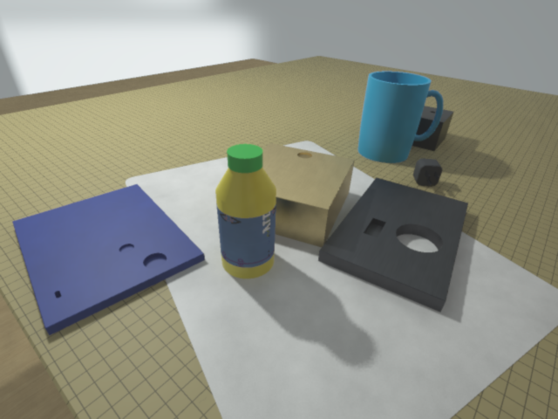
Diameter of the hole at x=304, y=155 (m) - 0.020 m
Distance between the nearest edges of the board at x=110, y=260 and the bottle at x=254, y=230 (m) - 0.017 m
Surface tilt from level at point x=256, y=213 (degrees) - 90 degrees
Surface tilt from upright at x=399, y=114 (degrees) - 1 degree
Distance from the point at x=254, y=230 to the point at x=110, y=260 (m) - 0.151 m
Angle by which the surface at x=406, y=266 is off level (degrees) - 0 degrees
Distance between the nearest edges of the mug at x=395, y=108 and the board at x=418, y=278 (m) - 0.086 m
